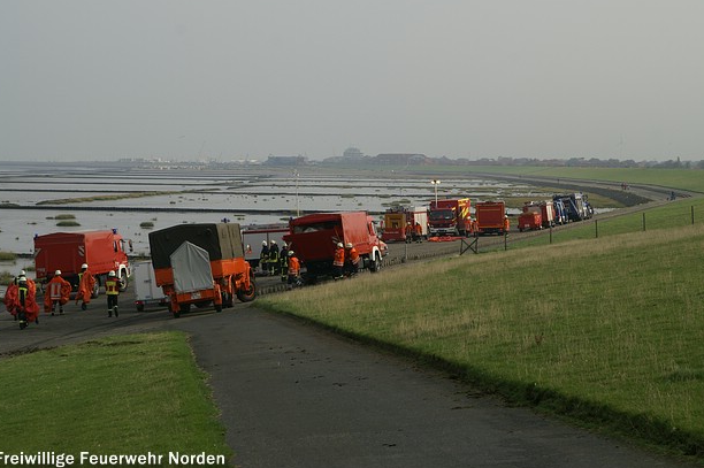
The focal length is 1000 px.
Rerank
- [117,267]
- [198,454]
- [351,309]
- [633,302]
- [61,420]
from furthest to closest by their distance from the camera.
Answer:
[117,267]
[351,309]
[633,302]
[61,420]
[198,454]

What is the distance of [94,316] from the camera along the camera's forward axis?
37.8m

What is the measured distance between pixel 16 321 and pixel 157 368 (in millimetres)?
18472

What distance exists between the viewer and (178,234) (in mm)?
35737

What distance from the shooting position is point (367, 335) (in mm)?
22625

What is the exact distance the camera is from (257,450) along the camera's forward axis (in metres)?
12.6

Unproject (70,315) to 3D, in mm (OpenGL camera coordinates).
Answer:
(-10886, -3161, -38846)

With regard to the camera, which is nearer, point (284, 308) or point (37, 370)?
point (37, 370)

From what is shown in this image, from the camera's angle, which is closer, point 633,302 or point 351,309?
point 633,302

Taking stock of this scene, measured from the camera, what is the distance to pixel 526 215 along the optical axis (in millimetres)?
78398

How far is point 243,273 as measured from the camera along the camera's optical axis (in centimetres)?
3904

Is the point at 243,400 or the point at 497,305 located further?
the point at 497,305

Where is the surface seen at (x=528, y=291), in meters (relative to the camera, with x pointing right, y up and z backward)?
(4.73, -1.54, -26.86)

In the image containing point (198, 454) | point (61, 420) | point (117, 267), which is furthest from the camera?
point (117, 267)

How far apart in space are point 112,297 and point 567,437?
26.5 m

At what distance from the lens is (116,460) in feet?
41.5

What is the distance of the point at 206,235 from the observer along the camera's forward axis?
35.7m

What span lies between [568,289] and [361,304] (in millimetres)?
6597

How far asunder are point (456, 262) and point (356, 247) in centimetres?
483

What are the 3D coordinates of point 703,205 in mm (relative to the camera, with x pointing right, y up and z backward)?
(27510, 2251, -78420)

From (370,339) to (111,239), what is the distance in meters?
32.1

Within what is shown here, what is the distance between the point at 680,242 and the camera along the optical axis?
36747 millimetres

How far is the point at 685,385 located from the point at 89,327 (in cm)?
2469
